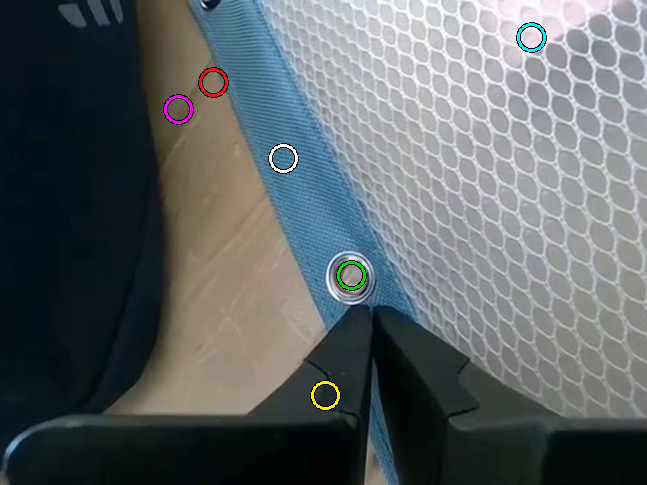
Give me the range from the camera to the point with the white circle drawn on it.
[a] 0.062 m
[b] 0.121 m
b
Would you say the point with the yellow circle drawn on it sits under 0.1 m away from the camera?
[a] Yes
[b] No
a
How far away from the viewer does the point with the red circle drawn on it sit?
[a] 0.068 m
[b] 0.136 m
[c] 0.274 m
b
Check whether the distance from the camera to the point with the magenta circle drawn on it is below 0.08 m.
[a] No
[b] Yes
a
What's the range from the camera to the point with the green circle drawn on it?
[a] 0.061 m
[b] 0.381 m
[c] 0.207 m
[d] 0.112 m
d
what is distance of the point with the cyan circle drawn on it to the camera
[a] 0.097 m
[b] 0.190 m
a
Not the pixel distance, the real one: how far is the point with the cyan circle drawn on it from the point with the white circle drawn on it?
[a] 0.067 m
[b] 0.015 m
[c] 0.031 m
a
